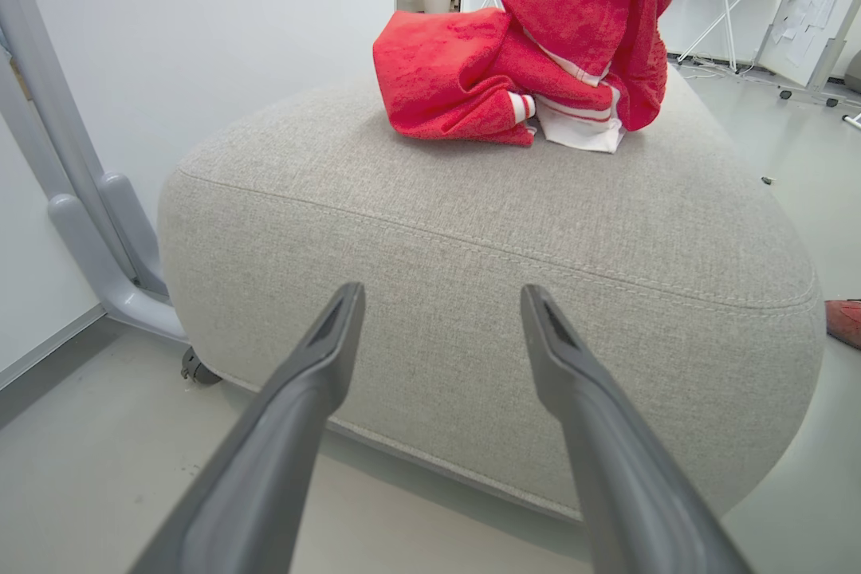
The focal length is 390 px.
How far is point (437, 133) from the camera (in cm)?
28.3
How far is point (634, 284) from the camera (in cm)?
23.2
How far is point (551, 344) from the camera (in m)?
0.083
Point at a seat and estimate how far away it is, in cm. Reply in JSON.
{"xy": [477, 223], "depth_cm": 25.8}
